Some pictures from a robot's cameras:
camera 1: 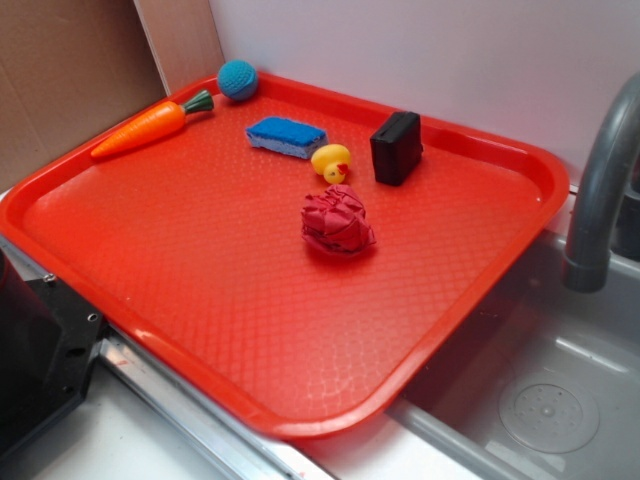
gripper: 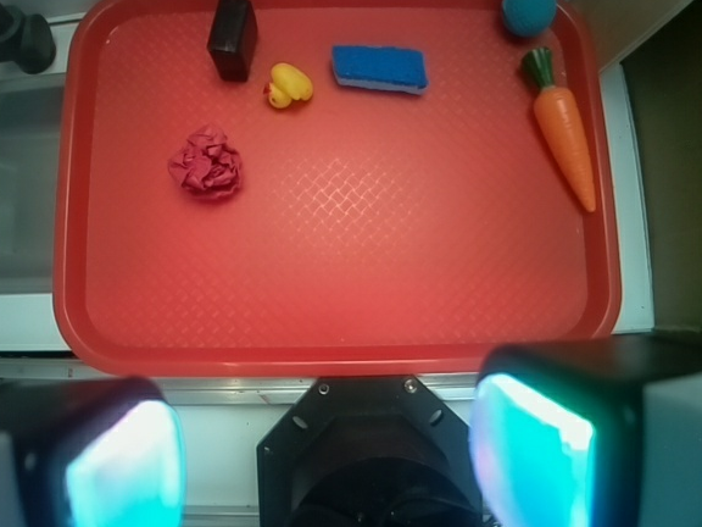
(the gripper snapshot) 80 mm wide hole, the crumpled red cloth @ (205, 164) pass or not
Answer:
yes
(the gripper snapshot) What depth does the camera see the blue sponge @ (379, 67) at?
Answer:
about 288 mm
